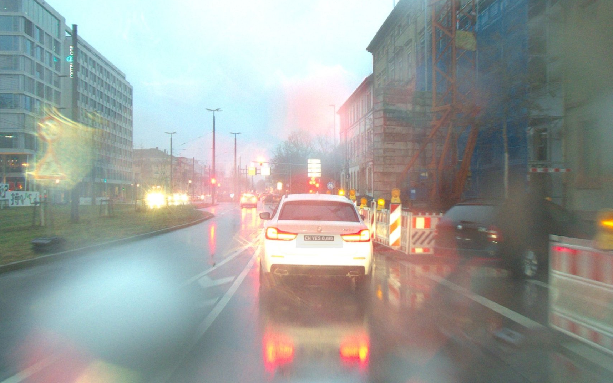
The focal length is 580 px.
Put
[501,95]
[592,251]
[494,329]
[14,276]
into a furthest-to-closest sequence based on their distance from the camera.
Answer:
1. [501,95]
2. [14,276]
3. [494,329]
4. [592,251]

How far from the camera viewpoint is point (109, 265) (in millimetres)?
13084

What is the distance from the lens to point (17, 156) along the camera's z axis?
492 inches

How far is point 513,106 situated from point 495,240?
839 cm

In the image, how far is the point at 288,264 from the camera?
8.20 m

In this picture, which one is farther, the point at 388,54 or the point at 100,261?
the point at 388,54

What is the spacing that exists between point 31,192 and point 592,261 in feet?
37.2

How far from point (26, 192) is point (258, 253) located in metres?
7.00

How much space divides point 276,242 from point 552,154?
47.8 ft

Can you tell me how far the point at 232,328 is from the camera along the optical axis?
8.09 m

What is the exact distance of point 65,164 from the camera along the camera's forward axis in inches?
503

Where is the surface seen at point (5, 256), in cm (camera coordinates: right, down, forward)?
(-646, 133, 1240)

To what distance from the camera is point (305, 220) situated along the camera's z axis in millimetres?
8306

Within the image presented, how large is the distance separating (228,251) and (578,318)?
4.54 meters

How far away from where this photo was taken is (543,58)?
19.8m

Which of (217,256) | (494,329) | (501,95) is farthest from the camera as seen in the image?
(501,95)

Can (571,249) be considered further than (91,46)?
No

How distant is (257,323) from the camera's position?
8065mm

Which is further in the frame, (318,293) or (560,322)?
(318,293)

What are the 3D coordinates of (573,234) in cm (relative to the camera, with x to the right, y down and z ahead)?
(261, 40, 562)

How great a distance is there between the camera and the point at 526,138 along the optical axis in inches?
780

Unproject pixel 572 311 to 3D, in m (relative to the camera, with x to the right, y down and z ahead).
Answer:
(2.78, 1.20, 6.01)

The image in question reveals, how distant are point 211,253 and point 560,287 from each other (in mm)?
4536
